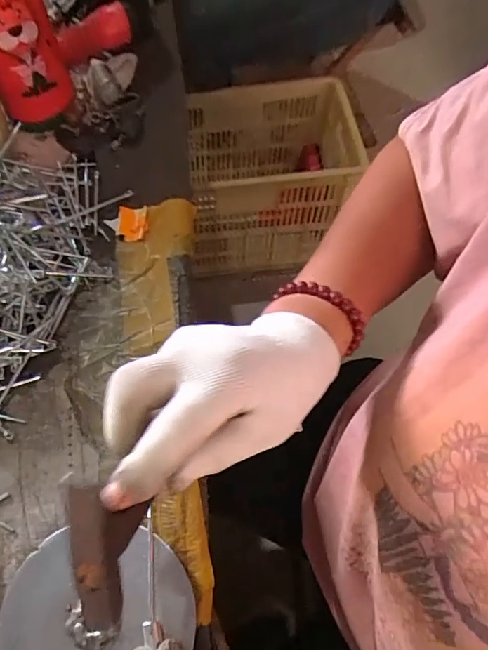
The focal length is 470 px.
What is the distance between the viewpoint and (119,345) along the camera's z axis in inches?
15.52

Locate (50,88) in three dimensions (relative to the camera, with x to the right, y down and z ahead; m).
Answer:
(-0.214, -0.248, 0.551)

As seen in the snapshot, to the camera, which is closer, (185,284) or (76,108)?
(185,284)

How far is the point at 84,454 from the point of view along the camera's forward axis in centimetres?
34.2

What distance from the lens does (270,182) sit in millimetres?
1046

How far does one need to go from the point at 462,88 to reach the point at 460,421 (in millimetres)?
225

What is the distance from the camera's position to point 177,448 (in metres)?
0.197

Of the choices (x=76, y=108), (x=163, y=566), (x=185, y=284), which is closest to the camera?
(x=163, y=566)

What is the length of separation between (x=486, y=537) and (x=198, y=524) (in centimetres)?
17.5

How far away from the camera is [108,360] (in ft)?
1.264

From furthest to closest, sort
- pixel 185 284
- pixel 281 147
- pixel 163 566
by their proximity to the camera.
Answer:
1. pixel 281 147
2. pixel 185 284
3. pixel 163 566

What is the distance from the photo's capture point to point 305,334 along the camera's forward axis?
0.921 ft

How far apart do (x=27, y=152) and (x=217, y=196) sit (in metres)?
0.522

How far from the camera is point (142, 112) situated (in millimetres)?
574

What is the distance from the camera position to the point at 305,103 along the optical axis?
4.102 feet

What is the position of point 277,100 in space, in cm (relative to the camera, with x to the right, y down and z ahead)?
(6.3, -49.9, 123.9)

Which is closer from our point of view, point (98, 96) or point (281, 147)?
point (98, 96)

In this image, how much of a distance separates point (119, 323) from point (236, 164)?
108.5 cm

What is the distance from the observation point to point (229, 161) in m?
1.392

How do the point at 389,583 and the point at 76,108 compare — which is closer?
the point at 389,583

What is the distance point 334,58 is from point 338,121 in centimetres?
35.7

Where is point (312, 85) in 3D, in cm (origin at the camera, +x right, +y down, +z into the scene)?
(13.8, -51.2, 120.7)

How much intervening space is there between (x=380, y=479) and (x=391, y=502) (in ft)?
0.054
